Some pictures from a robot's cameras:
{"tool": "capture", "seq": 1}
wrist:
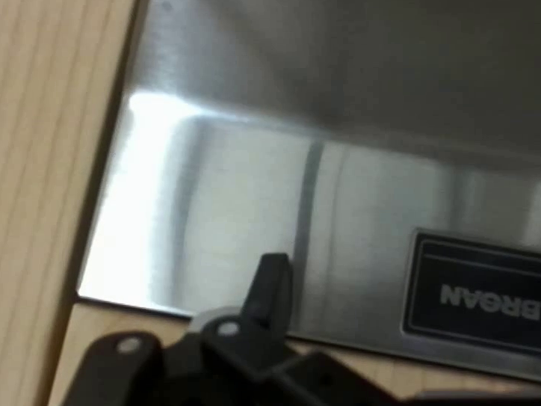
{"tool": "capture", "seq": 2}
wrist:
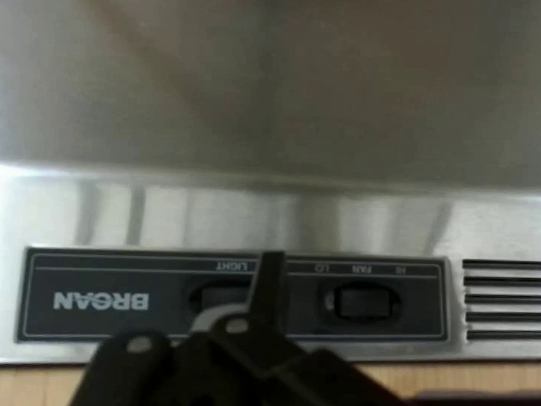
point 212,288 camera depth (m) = 0.191
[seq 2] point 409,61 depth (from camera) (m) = 0.153
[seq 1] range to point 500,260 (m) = 0.155
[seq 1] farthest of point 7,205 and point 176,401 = point 7,205
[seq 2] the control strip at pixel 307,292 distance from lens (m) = 0.193
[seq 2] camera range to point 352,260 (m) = 0.197
